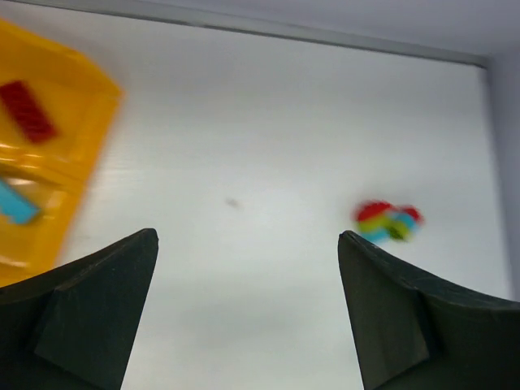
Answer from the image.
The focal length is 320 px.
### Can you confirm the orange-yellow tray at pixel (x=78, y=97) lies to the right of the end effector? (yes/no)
No

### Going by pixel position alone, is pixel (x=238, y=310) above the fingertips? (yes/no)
No

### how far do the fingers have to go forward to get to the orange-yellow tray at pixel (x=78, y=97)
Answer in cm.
25.1 cm

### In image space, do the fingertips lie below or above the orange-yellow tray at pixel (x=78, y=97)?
Below

